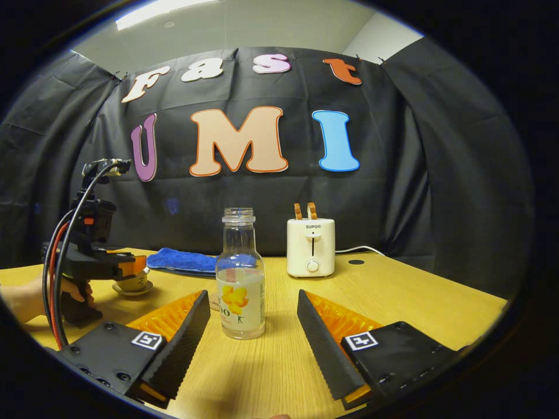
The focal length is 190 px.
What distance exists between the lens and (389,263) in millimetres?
541

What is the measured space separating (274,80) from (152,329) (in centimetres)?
99.5

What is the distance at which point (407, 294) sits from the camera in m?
0.300

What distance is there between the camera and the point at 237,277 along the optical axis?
0.199m

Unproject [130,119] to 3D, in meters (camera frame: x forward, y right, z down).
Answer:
(0.620, -0.755, -0.550)

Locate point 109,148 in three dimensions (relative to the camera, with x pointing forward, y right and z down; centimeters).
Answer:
(62.1, -88.3, -38.8)

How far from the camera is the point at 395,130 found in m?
0.692

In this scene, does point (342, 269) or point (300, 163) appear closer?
point (342, 269)

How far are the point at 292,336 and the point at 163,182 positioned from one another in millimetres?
759

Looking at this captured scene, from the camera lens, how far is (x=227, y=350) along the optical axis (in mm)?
170

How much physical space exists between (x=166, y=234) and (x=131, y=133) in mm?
610

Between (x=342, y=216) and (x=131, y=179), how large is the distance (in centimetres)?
94.5

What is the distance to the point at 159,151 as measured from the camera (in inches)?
25.45

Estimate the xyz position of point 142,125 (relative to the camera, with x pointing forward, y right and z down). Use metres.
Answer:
(0.614, -0.625, -0.460)

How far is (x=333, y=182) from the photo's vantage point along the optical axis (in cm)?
70.4

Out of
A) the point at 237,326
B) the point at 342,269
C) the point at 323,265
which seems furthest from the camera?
the point at 342,269

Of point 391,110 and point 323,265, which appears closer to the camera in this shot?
point 323,265

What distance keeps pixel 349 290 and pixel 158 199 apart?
78.4 centimetres

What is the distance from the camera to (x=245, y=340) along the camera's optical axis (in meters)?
0.201

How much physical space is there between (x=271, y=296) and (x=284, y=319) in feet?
0.339

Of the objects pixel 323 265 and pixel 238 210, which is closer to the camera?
pixel 238 210

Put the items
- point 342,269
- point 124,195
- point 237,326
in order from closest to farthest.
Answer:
point 237,326
point 342,269
point 124,195

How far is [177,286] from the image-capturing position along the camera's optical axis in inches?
14.80
